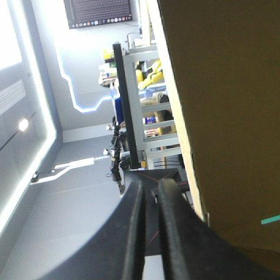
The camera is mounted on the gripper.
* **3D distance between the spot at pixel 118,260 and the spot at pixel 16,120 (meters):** 4.32
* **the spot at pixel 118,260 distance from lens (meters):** 0.07
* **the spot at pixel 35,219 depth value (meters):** 3.57
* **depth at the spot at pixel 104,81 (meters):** 3.04
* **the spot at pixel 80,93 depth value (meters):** 5.36
